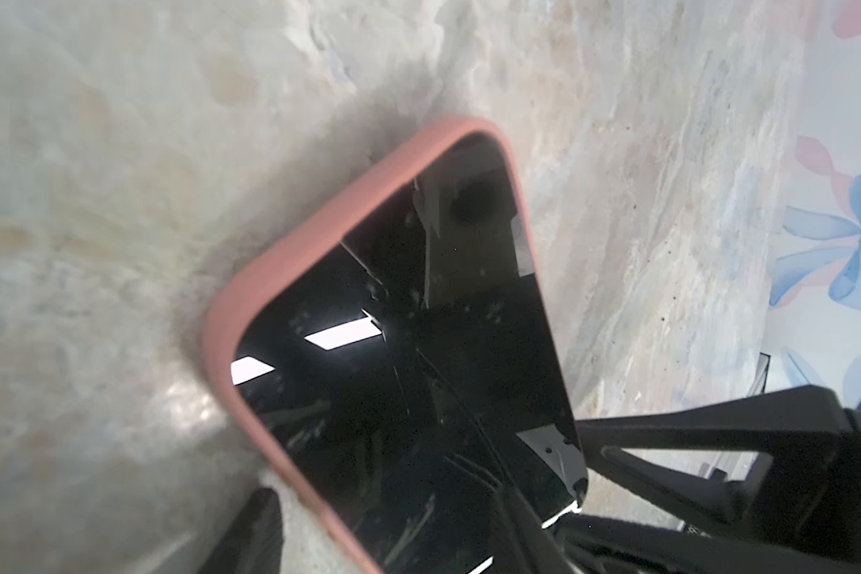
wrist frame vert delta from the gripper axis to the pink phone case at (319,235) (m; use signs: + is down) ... -0.049
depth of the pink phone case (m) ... 0.086
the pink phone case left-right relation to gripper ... left
